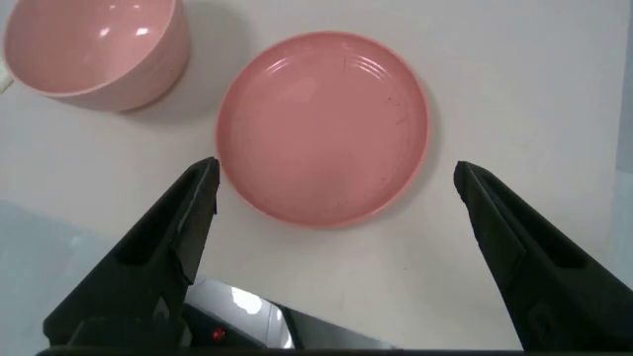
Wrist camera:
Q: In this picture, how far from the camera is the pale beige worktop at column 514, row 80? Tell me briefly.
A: Maybe 11.5 inches.
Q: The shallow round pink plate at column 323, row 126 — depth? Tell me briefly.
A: I'd say 11.7 inches.
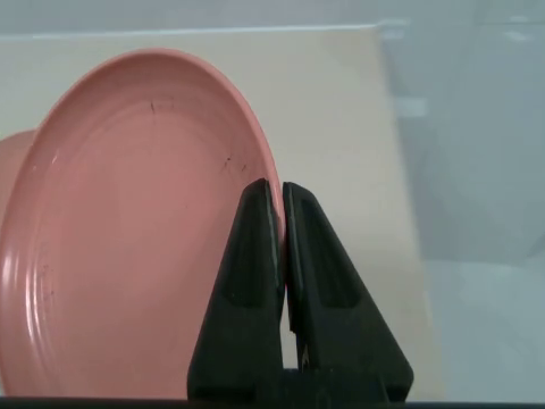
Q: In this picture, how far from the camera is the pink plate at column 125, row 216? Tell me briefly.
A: Maybe 6.6 inches.
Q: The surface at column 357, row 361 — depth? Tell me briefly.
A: I'd say 2.7 inches.
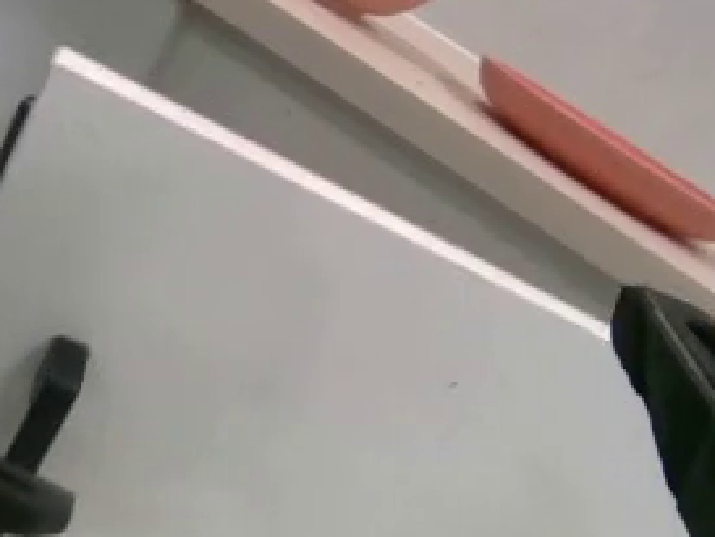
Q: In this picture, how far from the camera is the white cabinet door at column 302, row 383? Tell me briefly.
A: Maybe 10.6 inches.
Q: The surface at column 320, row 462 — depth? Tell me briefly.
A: I'd say 11.1 inches.
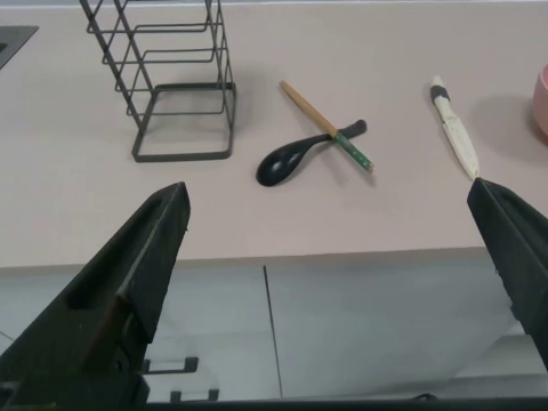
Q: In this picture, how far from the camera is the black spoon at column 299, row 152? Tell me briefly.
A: Maybe 16.6 inches.
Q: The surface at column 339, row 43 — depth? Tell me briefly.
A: I'd say 25.7 inches.
